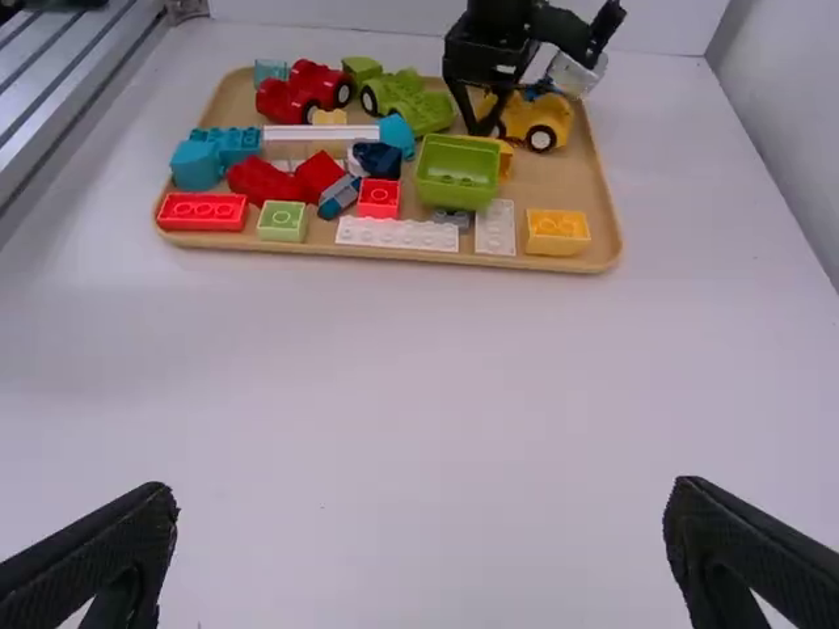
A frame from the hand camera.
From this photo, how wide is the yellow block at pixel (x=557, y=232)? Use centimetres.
For the yellow block at pixel (x=557, y=232), the width is 4.8 centimetres.
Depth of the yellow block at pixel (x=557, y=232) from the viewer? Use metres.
The range from the camera to the yellow block at pixel (x=557, y=232) is 0.403 metres.
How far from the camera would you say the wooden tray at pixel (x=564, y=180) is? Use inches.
The wooden tray at pixel (x=564, y=180) sits 18.8 inches from the camera.
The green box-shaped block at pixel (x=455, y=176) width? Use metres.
The green box-shaped block at pixel (x=455, y=176) measures 0.066 metres across.
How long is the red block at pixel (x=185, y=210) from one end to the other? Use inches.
Physically, the red block at pixel (x=185, y=210) is about 2.7 inches in length.
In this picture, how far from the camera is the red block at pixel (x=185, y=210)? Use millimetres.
The camera is separated from the red block at pixel (x=185, y=210) by 413 millimetres.
